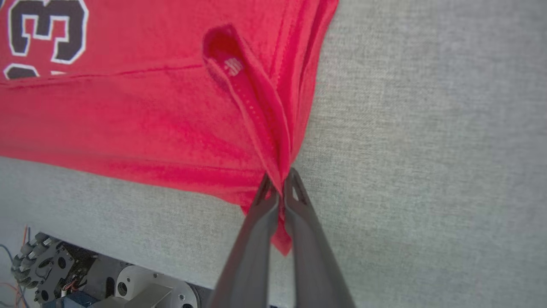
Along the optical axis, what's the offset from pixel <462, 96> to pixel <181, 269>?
Roughly 5cm
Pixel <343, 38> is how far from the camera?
Roughly 10cm
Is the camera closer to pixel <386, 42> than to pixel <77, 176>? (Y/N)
Y
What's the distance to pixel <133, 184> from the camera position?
Roughly 14cm
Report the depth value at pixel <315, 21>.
Roughly 10cm
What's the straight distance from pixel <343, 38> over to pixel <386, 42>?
Roughly 2cm
